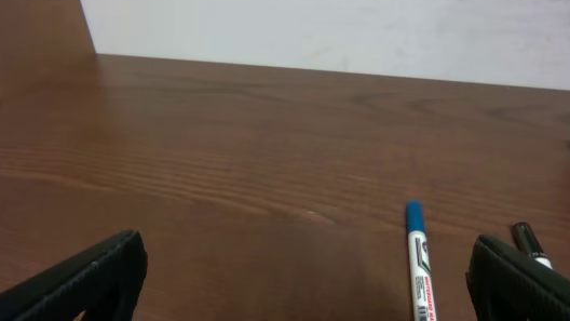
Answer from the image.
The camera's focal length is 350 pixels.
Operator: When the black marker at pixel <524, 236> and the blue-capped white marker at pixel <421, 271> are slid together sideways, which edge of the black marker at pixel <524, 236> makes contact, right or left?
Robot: left
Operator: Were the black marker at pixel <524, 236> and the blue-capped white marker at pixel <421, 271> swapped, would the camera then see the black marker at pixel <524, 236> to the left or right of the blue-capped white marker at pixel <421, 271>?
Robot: left
